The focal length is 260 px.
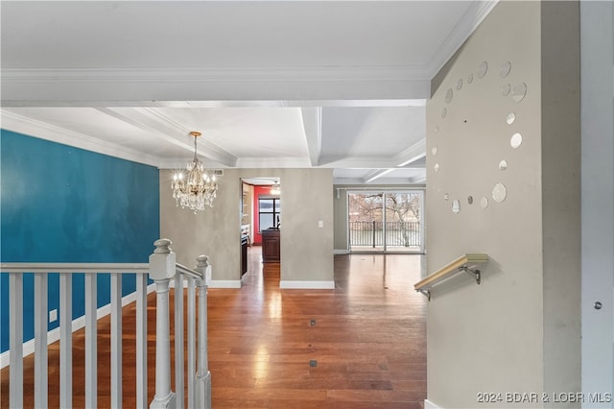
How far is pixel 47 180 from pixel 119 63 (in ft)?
7.21

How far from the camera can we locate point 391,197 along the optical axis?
27.9 feet

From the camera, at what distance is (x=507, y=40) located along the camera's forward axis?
1.11 meters

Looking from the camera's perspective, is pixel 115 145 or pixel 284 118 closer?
pixel 284 118

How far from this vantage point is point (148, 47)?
1.53 metres

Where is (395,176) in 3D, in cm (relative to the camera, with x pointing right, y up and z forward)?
(265, 84, 770)

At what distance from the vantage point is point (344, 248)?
27.5ft

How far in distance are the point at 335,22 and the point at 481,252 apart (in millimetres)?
1382

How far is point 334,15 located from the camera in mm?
1278

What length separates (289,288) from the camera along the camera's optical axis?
16.1 feet

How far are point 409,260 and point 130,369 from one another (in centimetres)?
656

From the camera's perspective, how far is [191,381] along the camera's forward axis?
176 centimetres

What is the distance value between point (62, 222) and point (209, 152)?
1.95m

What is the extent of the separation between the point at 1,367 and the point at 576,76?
4.69 meters

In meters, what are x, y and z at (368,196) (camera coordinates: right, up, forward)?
(2.06, 0.27, 8.56)

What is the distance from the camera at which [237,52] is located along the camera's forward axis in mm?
1582

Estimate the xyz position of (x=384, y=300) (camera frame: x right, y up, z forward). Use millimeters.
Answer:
(1251, -1562, 4176)

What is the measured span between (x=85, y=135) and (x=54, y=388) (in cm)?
276

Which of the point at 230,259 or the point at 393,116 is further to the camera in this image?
the point at 230,259

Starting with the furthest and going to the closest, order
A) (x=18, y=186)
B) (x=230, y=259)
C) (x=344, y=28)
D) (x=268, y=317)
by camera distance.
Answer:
(x=230, y=259)
(x=268, y=317)
(x=18, y=186)
(x=344, y=28)

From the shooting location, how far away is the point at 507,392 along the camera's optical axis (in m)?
1.15

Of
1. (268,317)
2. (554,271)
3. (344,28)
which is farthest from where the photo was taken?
(268,317)

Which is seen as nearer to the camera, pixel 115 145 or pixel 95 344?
pixel 95 344
